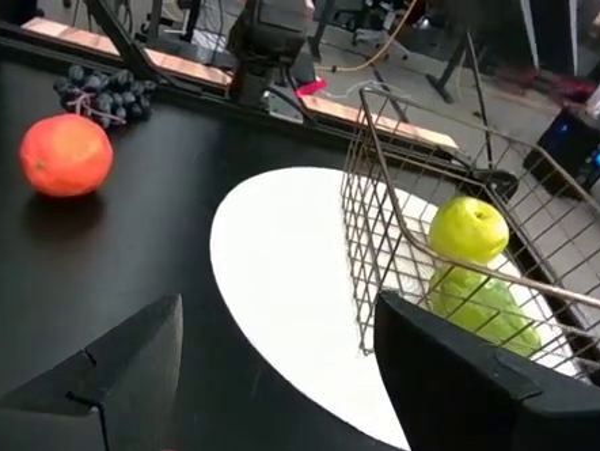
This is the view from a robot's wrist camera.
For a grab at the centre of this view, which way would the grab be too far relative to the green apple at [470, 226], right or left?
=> Left.
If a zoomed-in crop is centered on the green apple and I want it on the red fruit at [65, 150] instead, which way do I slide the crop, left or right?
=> Left.
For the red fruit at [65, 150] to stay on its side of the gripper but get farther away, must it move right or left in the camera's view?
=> Left.
